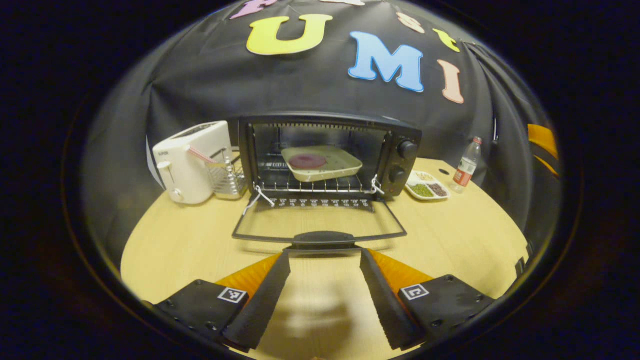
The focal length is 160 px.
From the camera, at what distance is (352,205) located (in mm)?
352

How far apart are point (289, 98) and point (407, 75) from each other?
0.524 meters

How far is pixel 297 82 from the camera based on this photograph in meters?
0.470

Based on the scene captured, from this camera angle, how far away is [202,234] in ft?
0.793

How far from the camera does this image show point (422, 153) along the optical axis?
0.673 m

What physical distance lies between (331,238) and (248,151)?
23.4cm

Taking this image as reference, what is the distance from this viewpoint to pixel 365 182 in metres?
0.349

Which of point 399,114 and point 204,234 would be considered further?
point 399,114

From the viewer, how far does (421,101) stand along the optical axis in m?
0.526

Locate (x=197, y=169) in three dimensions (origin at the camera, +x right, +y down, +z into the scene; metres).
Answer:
(-0.275, -0.036, 0.282)

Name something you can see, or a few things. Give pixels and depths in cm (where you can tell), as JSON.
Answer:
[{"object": "black boxy oven", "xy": [328, 154]}, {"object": "wood-grain bench", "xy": [450, 235], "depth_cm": 26.2}]

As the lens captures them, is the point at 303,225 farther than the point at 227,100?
No

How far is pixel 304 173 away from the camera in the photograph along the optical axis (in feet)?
1.041

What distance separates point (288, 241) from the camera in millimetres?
219

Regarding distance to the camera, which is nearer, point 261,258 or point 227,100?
point 261,258

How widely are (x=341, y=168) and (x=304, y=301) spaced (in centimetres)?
28.9

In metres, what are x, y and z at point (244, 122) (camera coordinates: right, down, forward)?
(-0.133, -0.121, 0.241)

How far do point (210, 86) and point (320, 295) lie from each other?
30.82 inches
